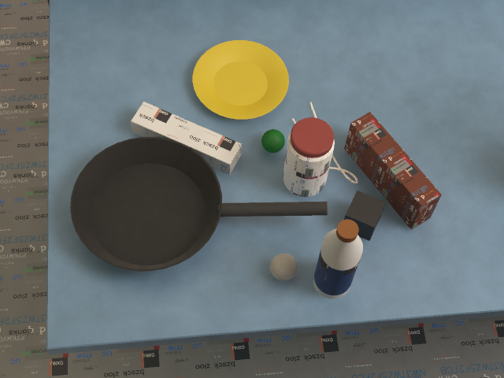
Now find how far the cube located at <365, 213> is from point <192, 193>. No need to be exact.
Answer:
around 0.3 m
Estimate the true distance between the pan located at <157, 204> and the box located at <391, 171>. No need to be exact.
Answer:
around 0.4 m
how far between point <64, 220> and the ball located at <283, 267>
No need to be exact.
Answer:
around 0.4 m
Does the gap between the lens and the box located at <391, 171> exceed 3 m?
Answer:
no
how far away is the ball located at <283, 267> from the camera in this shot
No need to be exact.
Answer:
around 1.4 m
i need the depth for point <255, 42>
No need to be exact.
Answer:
around 1.6 m
